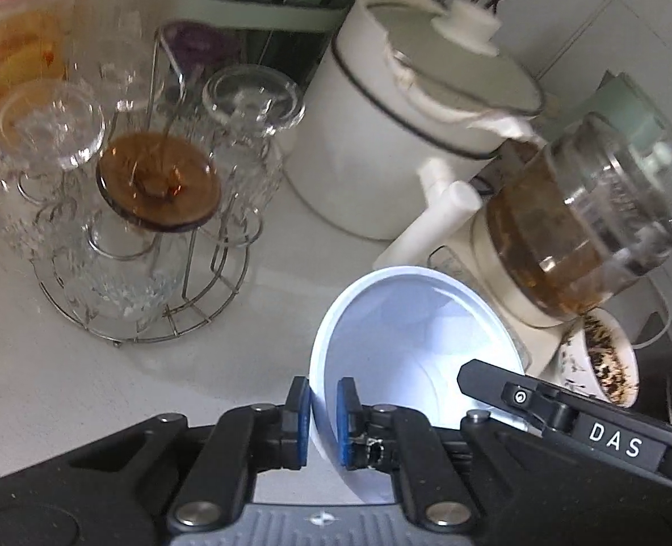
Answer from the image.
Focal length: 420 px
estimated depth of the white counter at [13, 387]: 20.4 centimetres
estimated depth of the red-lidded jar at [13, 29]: 20.3 centimetres
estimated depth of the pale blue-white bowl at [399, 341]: 20.8 centimetres
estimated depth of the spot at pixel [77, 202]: 17.6 centimetres
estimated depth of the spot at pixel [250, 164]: 25.8 centimetres
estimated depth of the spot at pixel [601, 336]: 44.0 centimetres
